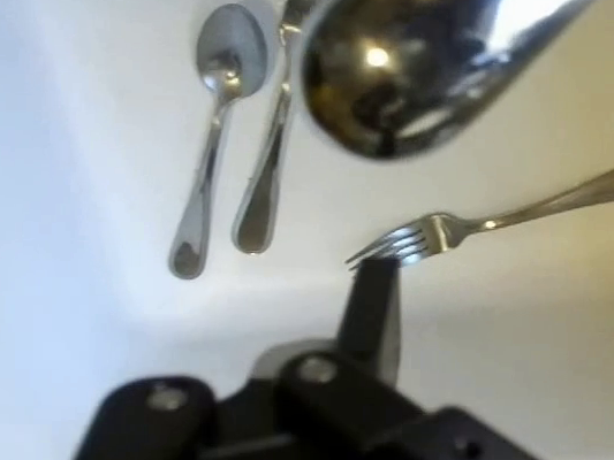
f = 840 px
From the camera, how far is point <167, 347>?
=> 587 millimetres, roughly.
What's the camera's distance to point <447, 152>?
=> Roughly 518 millimetres.
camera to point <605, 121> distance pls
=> Looks like 489 millimetres.
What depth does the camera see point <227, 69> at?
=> The camera is 511 millimetres from point <227, 69>.
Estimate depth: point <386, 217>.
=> Roughly 544 millimetres from the viewpoint.
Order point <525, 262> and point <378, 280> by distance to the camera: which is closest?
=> Point <378, 280> is nearer the lens.
